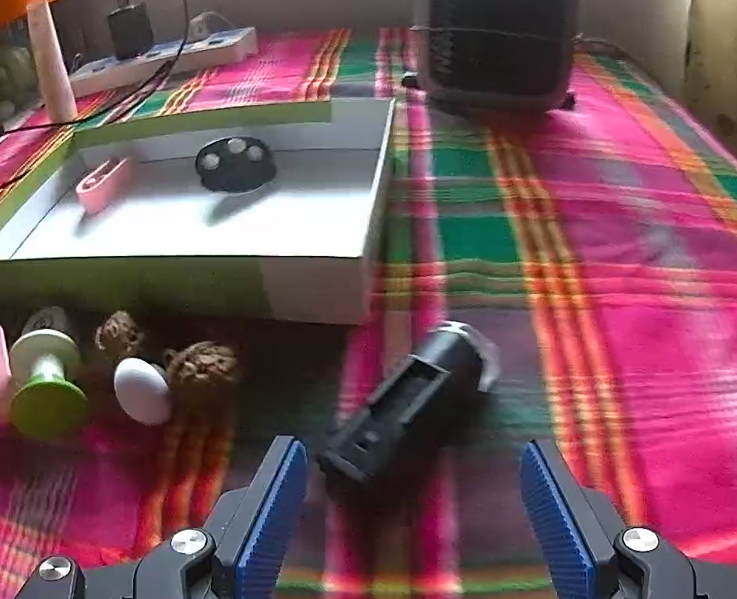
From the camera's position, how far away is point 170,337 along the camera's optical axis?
19.1 centimetres

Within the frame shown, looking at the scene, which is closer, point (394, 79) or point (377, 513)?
point (377, 513)

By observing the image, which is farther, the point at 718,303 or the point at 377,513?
the point at 718,303

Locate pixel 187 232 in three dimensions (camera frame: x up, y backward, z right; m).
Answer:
(0.036, -0.242, -0.097)

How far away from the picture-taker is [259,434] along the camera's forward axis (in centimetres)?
15.9

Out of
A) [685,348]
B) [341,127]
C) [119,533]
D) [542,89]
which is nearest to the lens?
[119,533]

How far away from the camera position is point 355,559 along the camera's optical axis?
126 millimetres

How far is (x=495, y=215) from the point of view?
0.24 m

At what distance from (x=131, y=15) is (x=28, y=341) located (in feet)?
1.56

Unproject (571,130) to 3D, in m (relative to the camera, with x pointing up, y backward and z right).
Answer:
(0.126, -0.312, 0.145)

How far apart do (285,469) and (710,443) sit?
0.15 meters

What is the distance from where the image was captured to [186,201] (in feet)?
0.86

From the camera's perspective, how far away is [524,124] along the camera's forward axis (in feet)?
1.04

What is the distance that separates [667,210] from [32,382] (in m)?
0.32

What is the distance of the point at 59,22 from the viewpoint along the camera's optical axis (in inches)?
20.78

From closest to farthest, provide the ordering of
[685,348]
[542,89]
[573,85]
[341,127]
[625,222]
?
[685,348], [625,222], [341,127], [542,89], [573,85]

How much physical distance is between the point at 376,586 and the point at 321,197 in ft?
0.63

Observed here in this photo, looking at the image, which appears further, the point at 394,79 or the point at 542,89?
the point at 394,79

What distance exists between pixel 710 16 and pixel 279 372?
0.73 m

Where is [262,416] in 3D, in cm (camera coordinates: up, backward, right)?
(-4.1, -16.4, -3.8)

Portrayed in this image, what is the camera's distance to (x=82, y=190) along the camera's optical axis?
25.8 centimetres

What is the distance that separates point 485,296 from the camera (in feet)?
0.65

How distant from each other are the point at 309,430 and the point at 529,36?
0.934 feet
